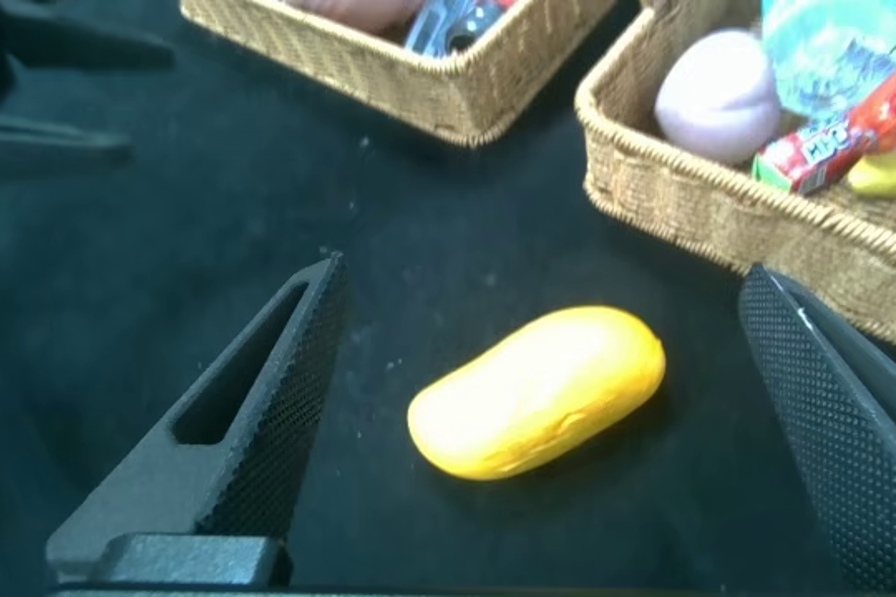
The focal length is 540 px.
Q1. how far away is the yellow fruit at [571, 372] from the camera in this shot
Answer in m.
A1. ~0.230 m.

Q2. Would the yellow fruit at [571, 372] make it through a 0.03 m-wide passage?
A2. No.

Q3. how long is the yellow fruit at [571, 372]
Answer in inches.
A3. ~4.4 in.

